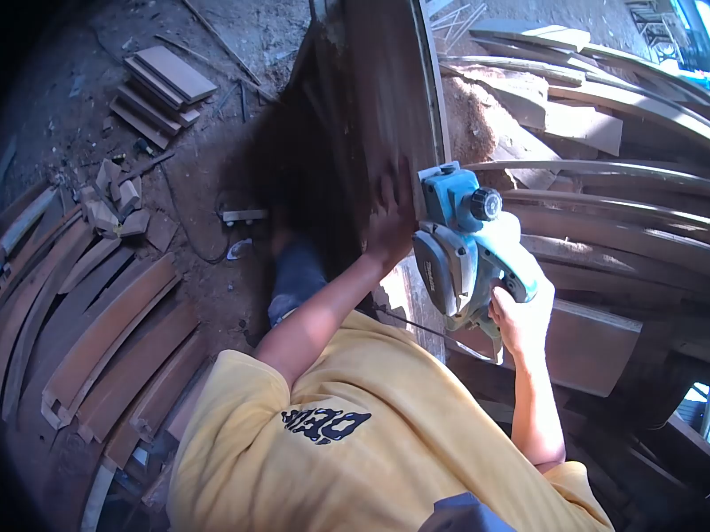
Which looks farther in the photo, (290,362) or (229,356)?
(290,362)

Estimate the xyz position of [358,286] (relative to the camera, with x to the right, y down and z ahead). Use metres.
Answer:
(0.006, 0.033, 0.432)

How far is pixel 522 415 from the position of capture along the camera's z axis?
0.303 m

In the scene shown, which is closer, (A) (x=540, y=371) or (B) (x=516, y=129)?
(A) (x=540, y=371)

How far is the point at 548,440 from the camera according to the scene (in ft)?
0.893

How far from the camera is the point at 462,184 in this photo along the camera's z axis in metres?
0.331

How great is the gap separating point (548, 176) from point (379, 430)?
3.636 feet

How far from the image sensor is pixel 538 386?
0.923 ft

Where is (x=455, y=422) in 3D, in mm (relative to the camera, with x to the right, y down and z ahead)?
(101, 163, 236)

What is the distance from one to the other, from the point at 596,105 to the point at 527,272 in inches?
43.53

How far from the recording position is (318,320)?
40.7 cm

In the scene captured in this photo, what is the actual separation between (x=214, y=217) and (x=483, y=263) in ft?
3.693

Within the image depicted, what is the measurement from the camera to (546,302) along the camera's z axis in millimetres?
280

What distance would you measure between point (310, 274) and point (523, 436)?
1.785 ft

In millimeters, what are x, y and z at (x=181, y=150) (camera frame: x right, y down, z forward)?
(-775, -504, 949)

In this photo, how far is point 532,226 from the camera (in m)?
1.010

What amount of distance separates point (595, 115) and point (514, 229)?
936 mm

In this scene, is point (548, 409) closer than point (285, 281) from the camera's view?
Yes

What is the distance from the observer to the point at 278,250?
0.850 m

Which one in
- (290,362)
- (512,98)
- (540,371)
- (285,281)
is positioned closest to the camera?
(540,371)

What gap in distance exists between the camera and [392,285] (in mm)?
689

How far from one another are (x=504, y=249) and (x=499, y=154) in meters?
0.887

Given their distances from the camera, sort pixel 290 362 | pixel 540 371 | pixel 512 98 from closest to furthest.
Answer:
pixel 540 371 < pixel 290 362 < pixel 512 98
